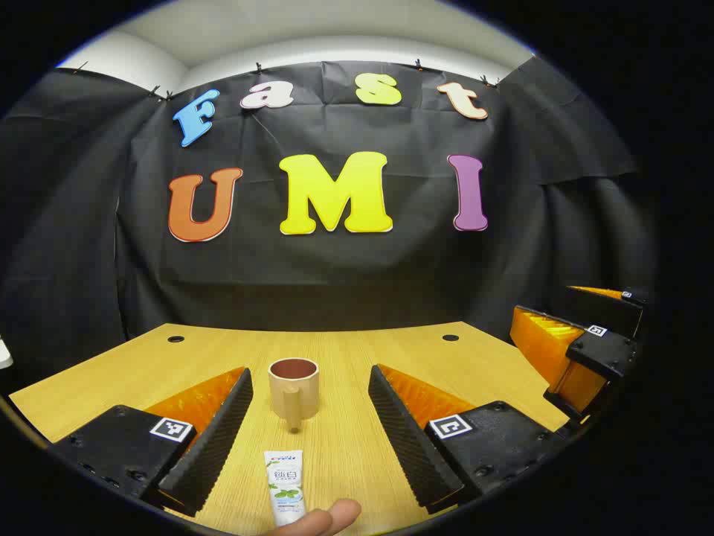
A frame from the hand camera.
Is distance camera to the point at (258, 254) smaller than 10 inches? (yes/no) no
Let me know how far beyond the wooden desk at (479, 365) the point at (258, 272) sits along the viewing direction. about 7.6 inches
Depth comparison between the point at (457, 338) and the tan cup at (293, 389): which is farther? the point at (457, 338)
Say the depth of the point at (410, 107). about 29.0 inches
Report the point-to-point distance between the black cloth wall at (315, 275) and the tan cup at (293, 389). about 17.6 inches
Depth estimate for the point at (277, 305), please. about 25.9 inches
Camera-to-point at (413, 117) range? about 28.7 inches
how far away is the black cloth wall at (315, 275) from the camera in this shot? about 26.4 inches
